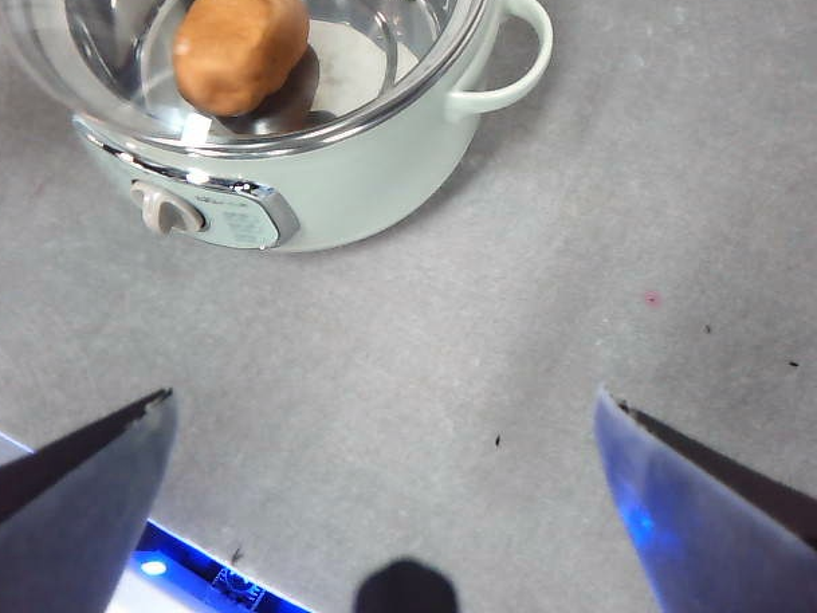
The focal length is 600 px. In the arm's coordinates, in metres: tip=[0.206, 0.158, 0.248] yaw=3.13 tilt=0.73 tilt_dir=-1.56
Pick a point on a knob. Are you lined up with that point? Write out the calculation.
Knob: at (165, 211)
Where the gripper would land, going straight down: (401, 474)
Offset right in the image ~ -0.121 m
Offset up in the image ~ 0.123 m
Image right, in the arm's axes = (cos(yaw), sin(yaw)) = (cos(3.13), sin(3.13)) = (-1.000, 0.012)
Image up, in the arm's axes = (-sin(yaw), cos(yaw)) = (-0.012, -1.000)
Move = offset right * image right + offset up * image up = -0.121 * (-1.000, 0.012) + 0.123 * (-0.012, -1.000) = (0.120, -0.124) m
Goal = tip + move = (0.206, 0.158) + (0.120, -0.124) = (0.326, 0.034) m
Length of the move = sqrt(0.120**2 + (-0.124)**2) = 0.173 m
Lined up (within 0.02 m)? 0.173 >= 0.02, so no
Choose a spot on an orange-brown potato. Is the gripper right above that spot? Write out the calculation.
Orange-brown potato: at (240, 43)
Where the gripper would land, going straight down: (401, 474)
Offset right in the image ~ -0.086 m
Offset up in the image ~ 0.211 m
Image right, in the arm's axes = (cos(yaw), sin(yaw)) = (cos(3.13), sin(3.13)) = (-1.000, 0.012)
Image up, in the arm's axes = (-sin(yaw), cos(yaw)) = (-0.012, -1.000)
Move = offset right * image right + offset up * image up = -0.086 * (-1.000, 0.012) + 0.211 * (-0.012, -1.000) = (0.083, -0.212) m
Goal = tip + move = (0.206, 0.158) + (0.083, -0.212) = (0.289, -0.054) m
Length of the move = sqrt(0.083**2 + (-0.212)**2) = 0.228 m
Lined up (within 0.02 m)? 0.228 >= 0.02, so no
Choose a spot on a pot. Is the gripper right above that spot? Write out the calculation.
Pot: at (374, 117)
Where the gripper would land, going straight down: (401, 474)
Offset right in the image ~ -0.013 m
Offset up in the image ~ 0.147 m
Image right, in the arm's axes = (cos(yaw), sin(yaw)) = (cos(3.13), sin(3.13)) = (-1.000, 0.012)
Image up, in the arm's axes = (-sin(yaw), cos(yaw)) = (-0.012, -1.000)
Move = offset right * image right + offset up * image up = -0.013 * (-1.000, 0.012) + 0.147 * (-0.012, -1.000) = (0.011, -0.147) m
Goal = tip + move = (0.206, 0.158) + (0.011, -0.147) = (0.217, 0.011) m
Length of the move = sqrt(0.011**2 + (-0.147)**2) = 0.147 m
Lined up (within 0.02 m)? 0.147 >= 0.02, so no
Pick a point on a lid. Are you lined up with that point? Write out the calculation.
Lid: at (90, 30)
Where the gripper would land, going straight down: (401, 474)
Offset right in the image ~ -0.173 m
Offset up in the image ~ 0.227 m
Image right, in the arm's axes = (cos(yaw), sin(yaw)) = (cos(3.13), sin(3.13)) = (-1.000, 0.012)
Image up, in the arm's axes = (-sin(yaw), cos(yaw)) = (-0.012, -1.000)
Move = offset right * image right + offset up * image up = -0.173 * (-1.000, 0.012) + 0.227 * (-0.012, -1.000) = (0.170, -0.229) m
Goal = tip + move = (0.206, 0.158) + (0.170, -0.229) = (0.376, -0.071) m
Length of the move = sqrt(0.170**2 + (-0.229)**2) = 0.285 m
Lined up (within 0.02 m)? 0.285 >= 0.02, so no
